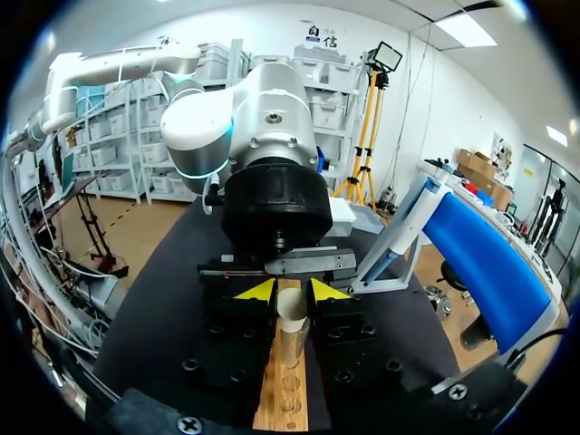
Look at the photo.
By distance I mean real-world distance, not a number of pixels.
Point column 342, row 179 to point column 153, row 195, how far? I'd say 236 cm.
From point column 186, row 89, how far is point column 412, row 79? Estimated: 271 cm.
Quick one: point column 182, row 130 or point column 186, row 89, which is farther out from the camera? Point column 186, row 89 is deeper.
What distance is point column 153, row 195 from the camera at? Its depth is about 193 cm.
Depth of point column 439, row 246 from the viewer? It's roughly 19 cm from the lens.
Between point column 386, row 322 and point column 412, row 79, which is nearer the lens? point column 386, row 322
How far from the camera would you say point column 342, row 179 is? Roughly 220 cm.
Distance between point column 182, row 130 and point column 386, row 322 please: I'd say 47 cm.
